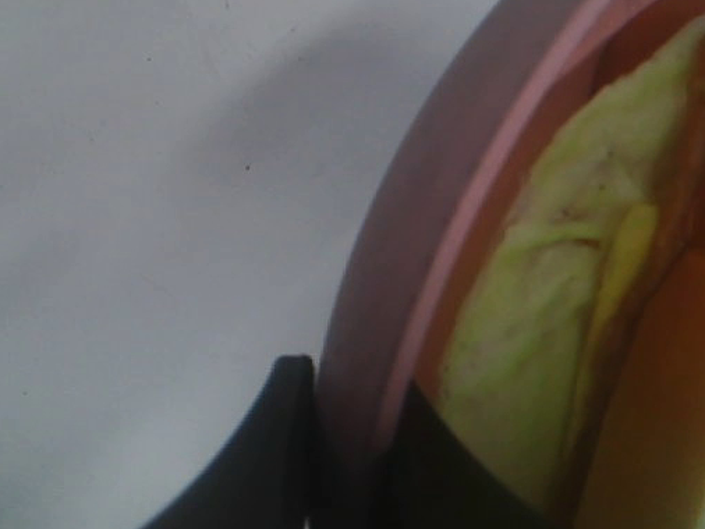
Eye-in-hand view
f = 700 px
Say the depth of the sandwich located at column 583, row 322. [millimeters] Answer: approx. 114 millimeters
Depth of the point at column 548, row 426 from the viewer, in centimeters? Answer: approx. 11.8 centimeters
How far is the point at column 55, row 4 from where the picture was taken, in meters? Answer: approx. 0.221 meters
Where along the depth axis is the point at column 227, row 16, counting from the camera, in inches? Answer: approx. 10.1 inches
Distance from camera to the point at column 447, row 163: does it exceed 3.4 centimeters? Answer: yes
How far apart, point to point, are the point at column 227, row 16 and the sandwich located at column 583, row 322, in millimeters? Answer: approx. 195 millimeters
